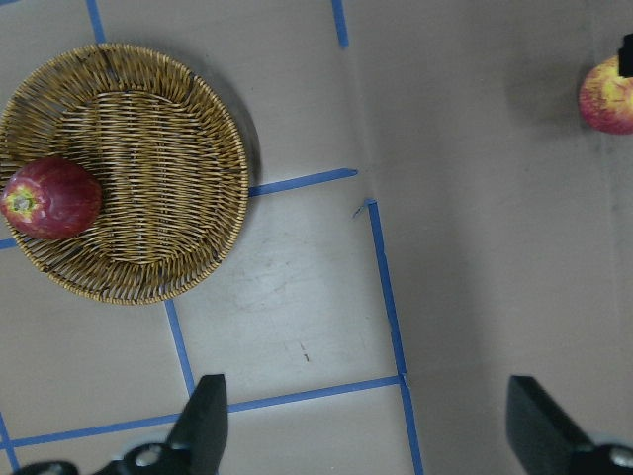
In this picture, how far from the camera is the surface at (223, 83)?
Approximately 18.3 in
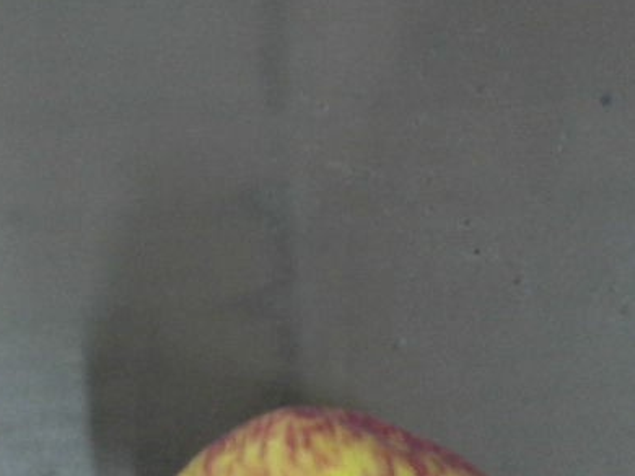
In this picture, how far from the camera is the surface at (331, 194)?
Approximately 5.8 in
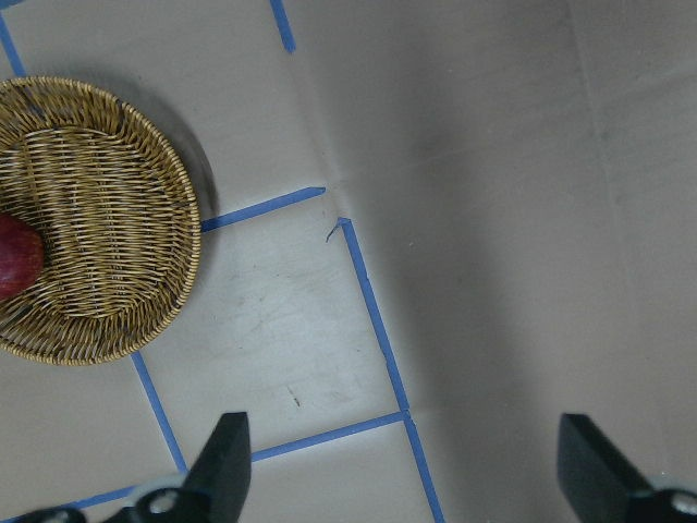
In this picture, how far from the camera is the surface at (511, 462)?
Approximately 20.3 in
